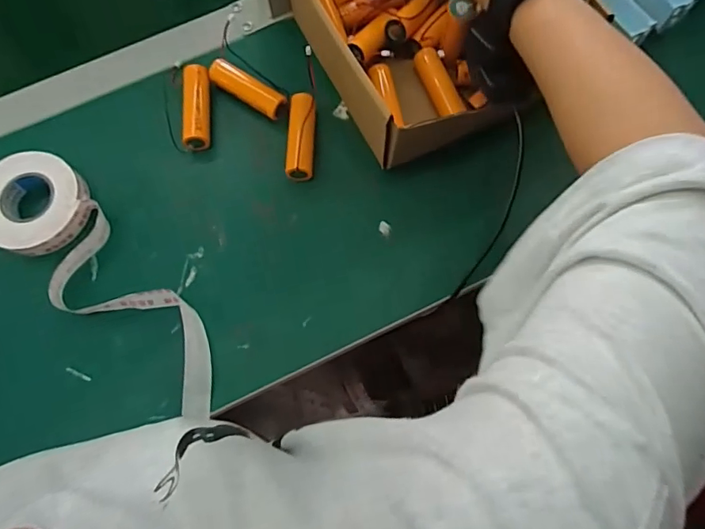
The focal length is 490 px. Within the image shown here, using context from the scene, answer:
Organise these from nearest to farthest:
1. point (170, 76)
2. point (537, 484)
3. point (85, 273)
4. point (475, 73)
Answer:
point (537, 484)
point (475, 73)
point (85, 273)
point (170, 76)

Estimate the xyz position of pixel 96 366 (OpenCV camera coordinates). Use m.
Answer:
(-0.196, 0.078, 0.374)

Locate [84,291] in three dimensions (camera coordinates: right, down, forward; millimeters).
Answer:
(-209, 21, 382)

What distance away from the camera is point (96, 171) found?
417 mm

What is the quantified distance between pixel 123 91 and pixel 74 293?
184mm

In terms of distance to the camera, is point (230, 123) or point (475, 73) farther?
point (230, 123)

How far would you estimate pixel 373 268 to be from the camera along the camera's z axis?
385 millimetres

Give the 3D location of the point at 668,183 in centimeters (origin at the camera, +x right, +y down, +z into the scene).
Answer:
(13.6, -3.5, 21.2)

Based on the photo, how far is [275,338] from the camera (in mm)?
372

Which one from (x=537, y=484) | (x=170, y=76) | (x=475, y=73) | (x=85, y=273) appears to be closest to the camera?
(x=537, y=484)

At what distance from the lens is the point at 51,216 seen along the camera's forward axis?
0.384 meters

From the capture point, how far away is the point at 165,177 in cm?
41.8

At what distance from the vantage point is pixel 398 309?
369 mm

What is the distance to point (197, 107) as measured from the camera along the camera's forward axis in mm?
413

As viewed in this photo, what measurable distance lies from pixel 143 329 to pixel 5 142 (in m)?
0.213

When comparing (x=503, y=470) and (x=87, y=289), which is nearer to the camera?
(x=503, y=470)

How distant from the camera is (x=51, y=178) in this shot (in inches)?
15.55

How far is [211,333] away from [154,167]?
158 mm

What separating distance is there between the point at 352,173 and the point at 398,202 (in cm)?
4.7

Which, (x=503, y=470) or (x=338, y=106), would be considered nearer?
(x=503, y=470)

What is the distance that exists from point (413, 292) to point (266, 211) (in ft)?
0.461

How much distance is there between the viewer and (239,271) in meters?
0.391

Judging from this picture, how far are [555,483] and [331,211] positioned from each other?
1.021 ft
